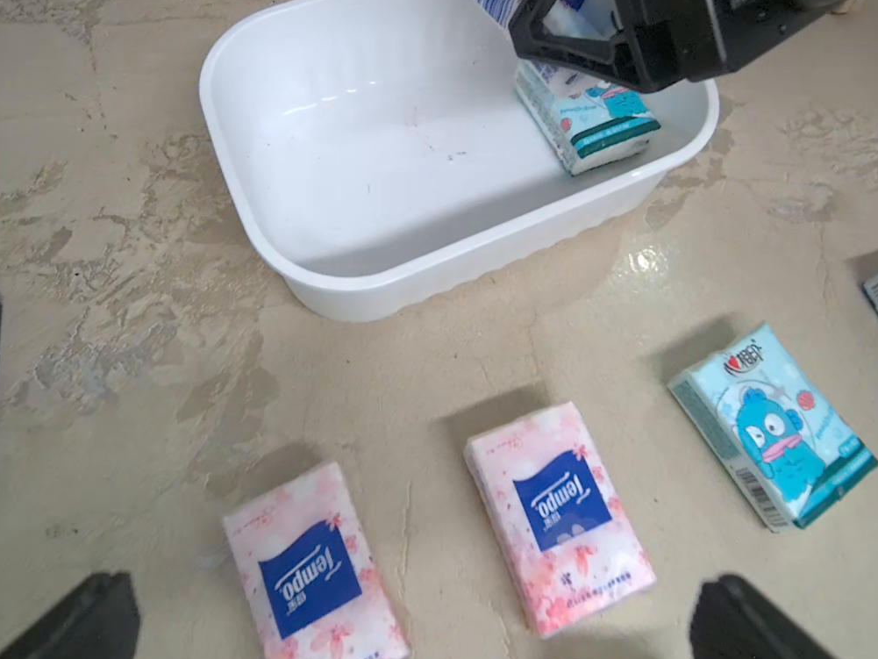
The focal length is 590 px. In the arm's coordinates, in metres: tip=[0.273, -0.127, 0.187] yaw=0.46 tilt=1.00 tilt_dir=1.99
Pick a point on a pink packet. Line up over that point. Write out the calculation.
Pink packet: pixel (332, 637)
Where the gripper would land: (398, 620)
Offset right in the image ≈ -0.025 m
Offset up in the image ≈ -0.005 m
Image right, in the arm's axes = (cos(yaw), sin(yaw)) = (cos(0.46), sin(0.46)) = (0.896, 0.444)
Image up, in the arm's axes = (-sin(yaw), cos(yaw)) = (-0.444, 0.896)
Move = offset right × image right + offset up × image up = -0.025 × (0.896, 0.444) + (-0.005) × (-0.444, 0.896) = (-0.020, -0.016) m
New position = tip + move = (0.273, -0.127) + (-0.020, -0.016) = (0.253, -0.143) m
Length of the move = √((-0.020)² + (-0.016)²) = 0.026 m
Lined up before the move (within 0.02 m)? 0.026 ≥ 0.02, so no
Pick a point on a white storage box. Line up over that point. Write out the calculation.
White storage box: pixel (396, 180)
Where the gripper would land: (398, 620)
Offset right in the image ≈ -0.003 m
Offset up in the image ≈ 0.205 m
Image right, in the arm's axes = (cos(yaw), sin(yaw)) = (cos(0.46), sin(0.46)) = (0.896, 0.444)
Image up, in the arm's axes = (-sin(yaw), cos(yaw)) = (-0.444, 0.896)
Move = offset right × image right + offset up × image up = -0.003 × (0.896, 0.444) + 0.205 × (-0.444, 0.896) = (-0.094, 0.182) m
New position = tip + move = (0.273, -0.127) + (-0.094, 0.182) = (0.179, 0.055) m
Length of the move = √((-0.094)² + 0.182²) = 0.205 m
Lined up before the move (within 0.02 m)? 0.205 ≥ 0.02, so no
